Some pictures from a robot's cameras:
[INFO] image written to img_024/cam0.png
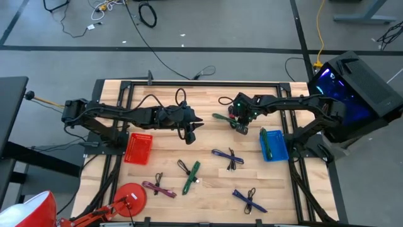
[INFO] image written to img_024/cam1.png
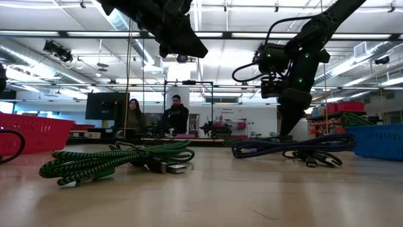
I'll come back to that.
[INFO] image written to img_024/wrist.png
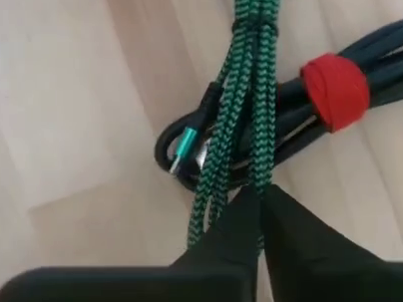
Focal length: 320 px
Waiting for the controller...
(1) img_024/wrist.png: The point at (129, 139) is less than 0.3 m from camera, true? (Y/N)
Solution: Y.
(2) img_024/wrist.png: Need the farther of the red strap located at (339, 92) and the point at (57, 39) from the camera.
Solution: point at (57, 39)
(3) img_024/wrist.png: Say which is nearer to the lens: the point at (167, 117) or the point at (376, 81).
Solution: point at (376, 81)
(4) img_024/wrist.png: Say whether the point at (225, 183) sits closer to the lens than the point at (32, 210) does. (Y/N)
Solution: Y.
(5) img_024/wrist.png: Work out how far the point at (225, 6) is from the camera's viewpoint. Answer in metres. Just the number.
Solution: 0.137
